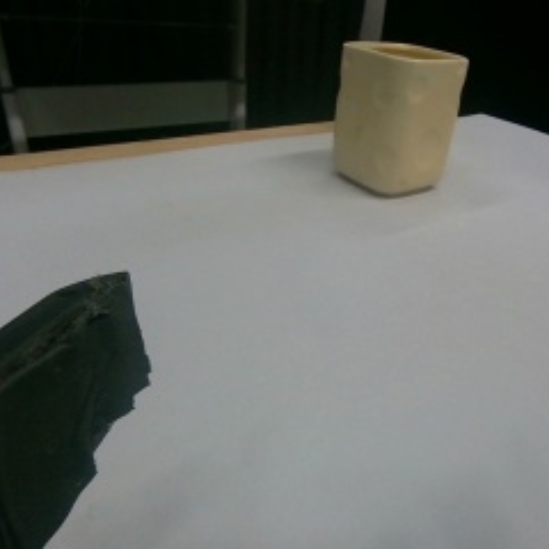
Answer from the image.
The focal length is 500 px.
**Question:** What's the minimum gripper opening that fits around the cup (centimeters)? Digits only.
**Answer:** 9.7

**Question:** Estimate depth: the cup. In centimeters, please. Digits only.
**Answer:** 36.3

